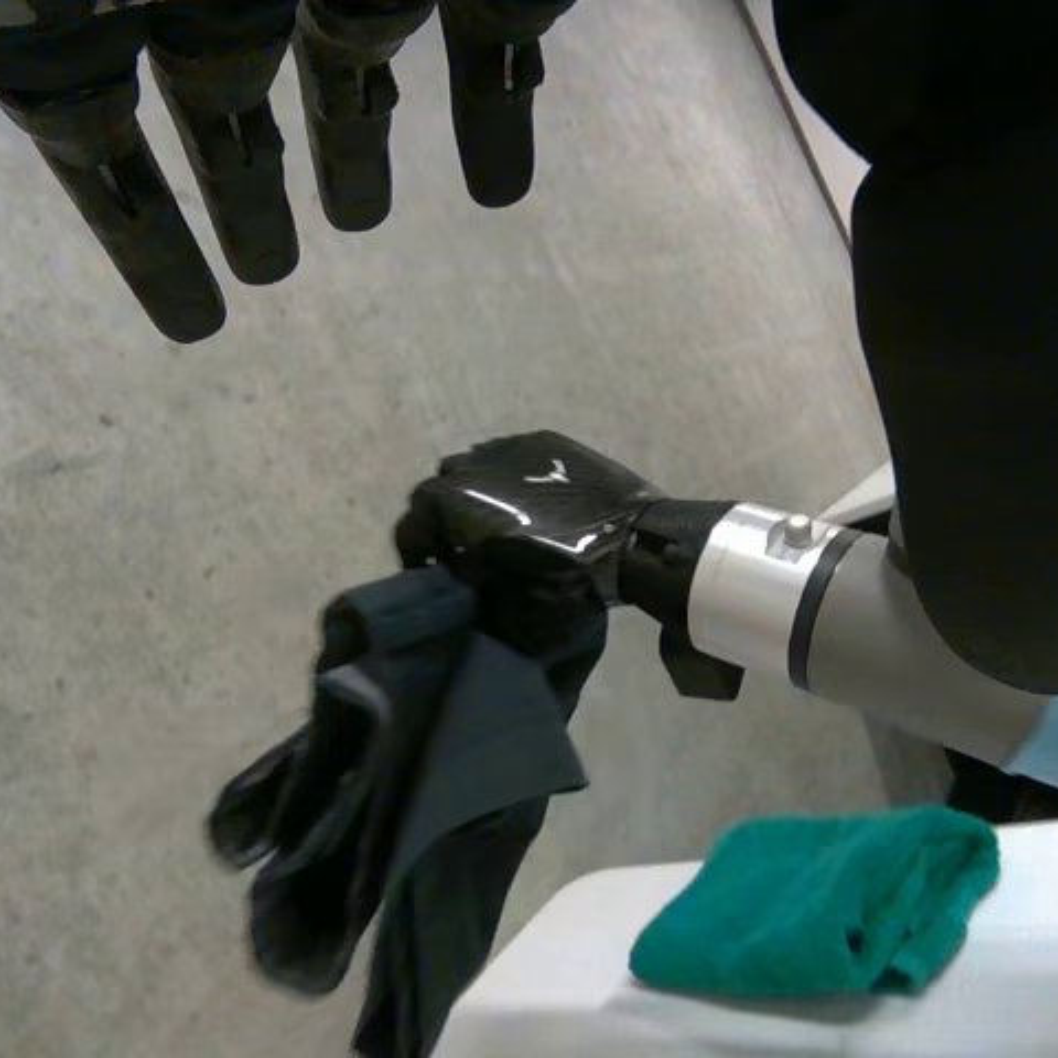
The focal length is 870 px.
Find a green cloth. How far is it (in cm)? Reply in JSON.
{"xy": [816, 902], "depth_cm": 55.9}
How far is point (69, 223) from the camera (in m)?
0.733
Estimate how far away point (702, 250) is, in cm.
165.8
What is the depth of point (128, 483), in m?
0.707
